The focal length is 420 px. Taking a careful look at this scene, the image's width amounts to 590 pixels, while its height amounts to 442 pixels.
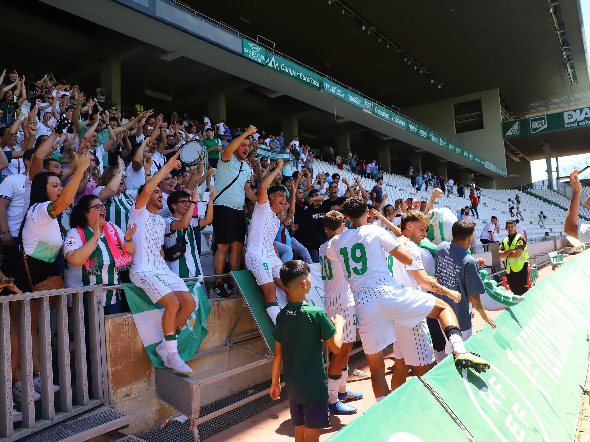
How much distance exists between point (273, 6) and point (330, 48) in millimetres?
5400

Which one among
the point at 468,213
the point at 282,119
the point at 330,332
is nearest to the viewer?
the point at 330,332

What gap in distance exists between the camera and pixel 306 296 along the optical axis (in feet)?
18.2

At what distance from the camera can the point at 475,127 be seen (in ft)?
117

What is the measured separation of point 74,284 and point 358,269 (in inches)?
96.8

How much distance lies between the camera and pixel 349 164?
2147 cm

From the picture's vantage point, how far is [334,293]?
4306 mm

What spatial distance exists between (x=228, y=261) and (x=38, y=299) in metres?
2.53

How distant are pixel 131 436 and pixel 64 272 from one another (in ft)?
4.93

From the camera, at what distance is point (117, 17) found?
12486 mm

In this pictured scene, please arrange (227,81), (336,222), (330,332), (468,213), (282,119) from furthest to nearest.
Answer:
1. (282,119)
2. (227,81)
3. (468,213)
4. (336,222)
5. (330,332)

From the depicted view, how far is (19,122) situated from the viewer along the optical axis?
5.76m

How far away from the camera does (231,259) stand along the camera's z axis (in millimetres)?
5120

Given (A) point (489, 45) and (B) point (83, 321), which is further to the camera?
(A) point (489, 45)

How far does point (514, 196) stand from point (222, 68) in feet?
91.1

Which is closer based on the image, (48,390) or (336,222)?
(48,390)

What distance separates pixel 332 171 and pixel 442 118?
20.6m

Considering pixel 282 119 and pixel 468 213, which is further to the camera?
pixel 282 119

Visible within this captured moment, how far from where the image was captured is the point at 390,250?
11.2 ft

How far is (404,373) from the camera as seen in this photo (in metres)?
3.68

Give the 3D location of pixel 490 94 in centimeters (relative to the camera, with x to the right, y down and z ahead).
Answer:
(1571, -1019, 3298)

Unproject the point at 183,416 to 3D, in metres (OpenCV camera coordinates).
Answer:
(-1.05, 1.86, 3.99)

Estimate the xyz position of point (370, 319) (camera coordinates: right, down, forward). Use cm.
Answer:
(63, 82, 344)
